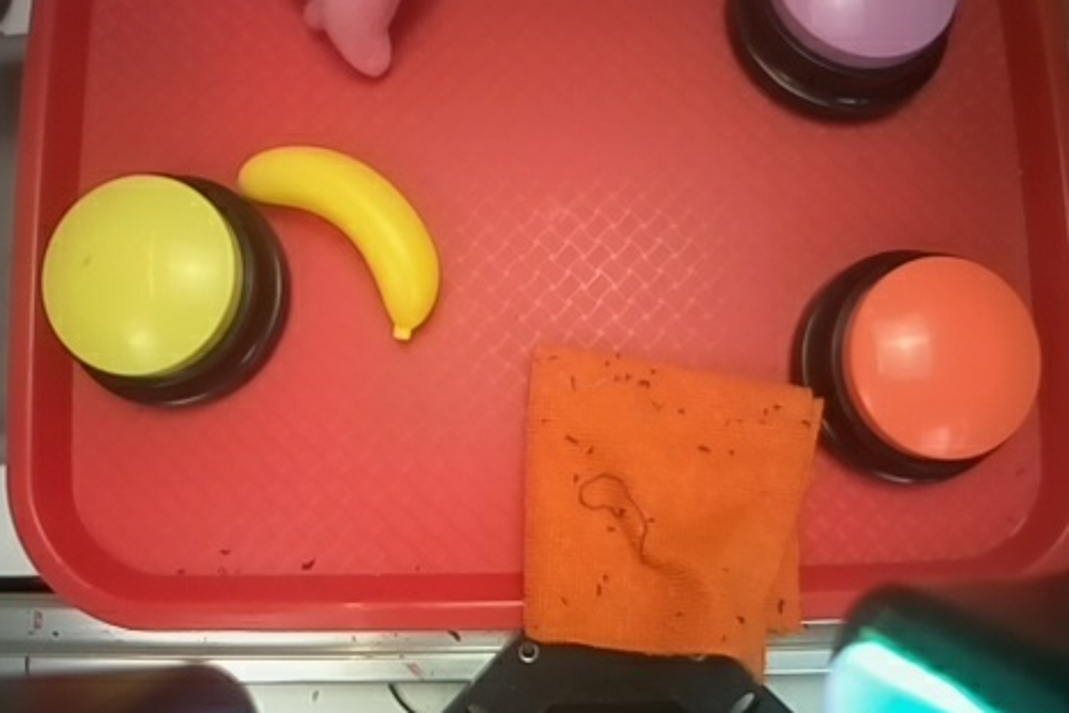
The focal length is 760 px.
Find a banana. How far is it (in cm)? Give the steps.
Position in the image: (326, 184)
Opposite edges: (276, 149), (435, 301)
Size in the image = √((435 − 276)² + (301 − 149)²) = 220 px
Real size ≈ 8.0 cm
Depth = focal length × real size / size in the image = 760 × 8.0 / 220 = 27.6 cm
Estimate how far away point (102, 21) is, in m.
0.29
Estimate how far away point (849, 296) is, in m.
0.27
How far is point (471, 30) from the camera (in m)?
0.29
